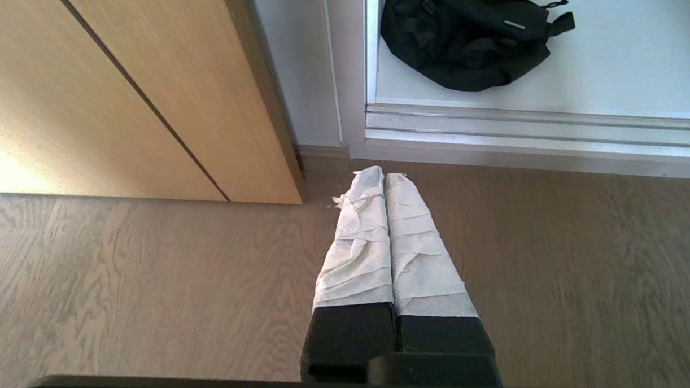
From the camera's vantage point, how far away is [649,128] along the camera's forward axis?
74.9 cm

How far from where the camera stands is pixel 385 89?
820mm

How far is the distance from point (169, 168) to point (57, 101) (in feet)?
0.630

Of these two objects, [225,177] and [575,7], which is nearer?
[225,177]

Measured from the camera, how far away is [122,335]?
688mm

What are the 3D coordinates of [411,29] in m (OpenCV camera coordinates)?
(0.142, -0.349, 0.779)

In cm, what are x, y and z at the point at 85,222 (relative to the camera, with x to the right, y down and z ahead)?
(-55.6, 6.2, 78.1)

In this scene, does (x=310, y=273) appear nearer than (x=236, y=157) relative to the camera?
No

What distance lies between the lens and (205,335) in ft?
2.222

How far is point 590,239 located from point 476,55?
1.421ft

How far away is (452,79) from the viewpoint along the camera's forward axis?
75.3 centimetres

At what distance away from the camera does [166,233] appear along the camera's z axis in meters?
0.762

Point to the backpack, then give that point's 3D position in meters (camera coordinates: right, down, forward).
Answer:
(469, 39), at (0.256, -0.317, 0.754)

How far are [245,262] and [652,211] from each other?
84.1cm

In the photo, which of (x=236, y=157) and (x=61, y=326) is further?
(x=61, y=326)

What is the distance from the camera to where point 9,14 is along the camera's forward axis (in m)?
0.357

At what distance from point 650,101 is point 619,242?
314 mm

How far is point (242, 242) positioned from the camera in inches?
29.53
